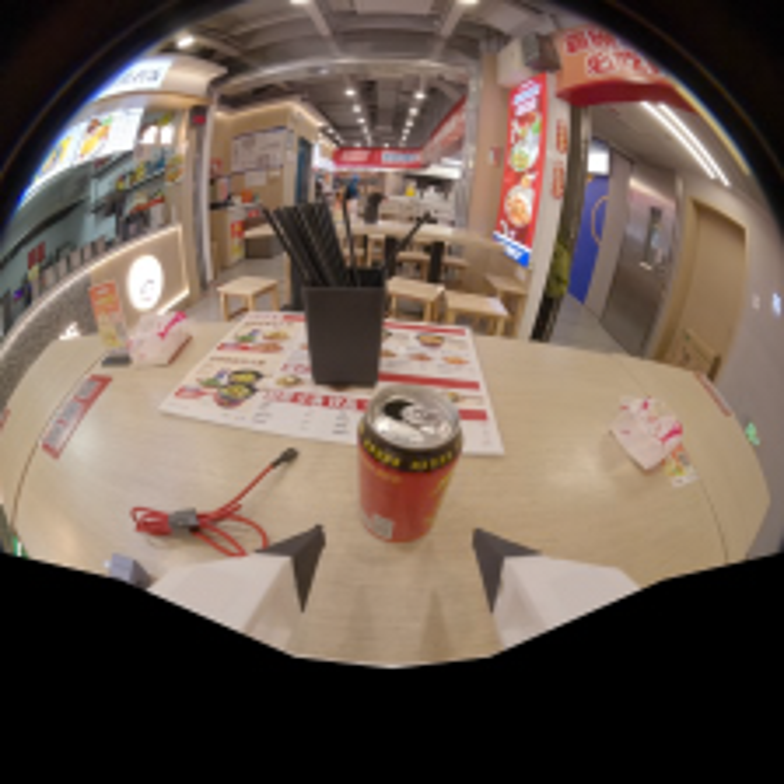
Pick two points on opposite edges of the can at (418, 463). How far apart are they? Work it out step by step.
True size ~ 5.6 cm
Edge pixels: (358, 463), (456, 463)
Size in the image = 456 - 358 = 98 px
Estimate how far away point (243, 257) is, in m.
3.82
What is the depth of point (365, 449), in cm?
16.8
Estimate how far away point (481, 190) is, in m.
2.10
